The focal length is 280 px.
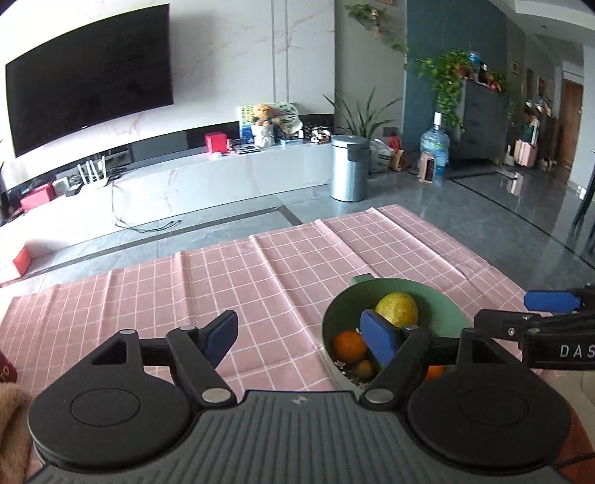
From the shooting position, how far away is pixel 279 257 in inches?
22.39

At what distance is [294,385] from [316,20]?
7.137 feet

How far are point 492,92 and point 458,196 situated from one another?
1612 millimetres

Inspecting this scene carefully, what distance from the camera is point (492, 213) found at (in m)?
1.694

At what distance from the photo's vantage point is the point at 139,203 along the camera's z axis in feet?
4.821

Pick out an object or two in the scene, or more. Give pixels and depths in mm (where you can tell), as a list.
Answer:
- tablecloth (223,290): 486 mm
- dark red cup (6,372)
- bowl (439,302): 354 mm

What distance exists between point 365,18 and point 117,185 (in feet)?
7.209

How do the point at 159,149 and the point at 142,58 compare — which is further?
the point at 159,149

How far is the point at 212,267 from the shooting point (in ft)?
1.778

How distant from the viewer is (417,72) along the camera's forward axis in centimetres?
204.1

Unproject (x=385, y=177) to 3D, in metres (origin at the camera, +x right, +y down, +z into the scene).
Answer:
(0.706, -0.585, 2.177)

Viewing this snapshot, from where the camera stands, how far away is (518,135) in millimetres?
2794

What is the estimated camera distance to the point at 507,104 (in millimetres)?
2344

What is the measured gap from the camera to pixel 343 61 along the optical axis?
70.51 inches

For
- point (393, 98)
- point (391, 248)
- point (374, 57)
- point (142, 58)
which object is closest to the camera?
point (391, 248)

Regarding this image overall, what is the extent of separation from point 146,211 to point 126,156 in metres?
0.426

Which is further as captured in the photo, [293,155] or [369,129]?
[369,129]

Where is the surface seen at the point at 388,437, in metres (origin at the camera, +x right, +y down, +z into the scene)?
(0.018, 0.037, 0.044)
